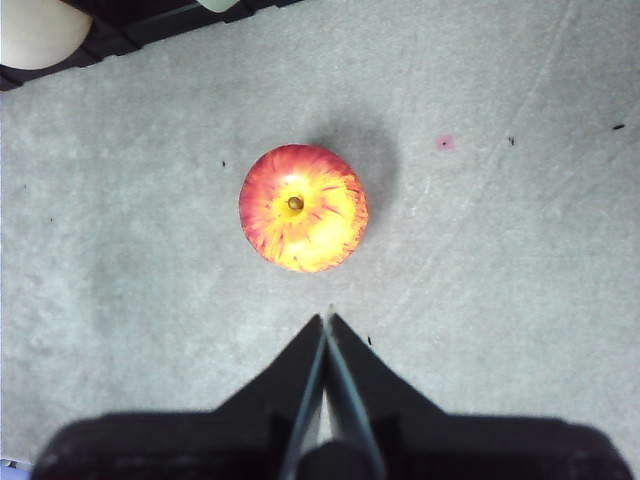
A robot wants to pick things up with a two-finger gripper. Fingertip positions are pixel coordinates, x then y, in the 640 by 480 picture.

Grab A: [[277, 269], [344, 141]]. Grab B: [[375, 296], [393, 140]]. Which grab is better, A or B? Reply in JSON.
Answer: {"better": "A", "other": "slips"}

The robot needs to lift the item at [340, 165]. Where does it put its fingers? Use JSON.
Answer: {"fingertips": [[303, 282], [321, 135]]}

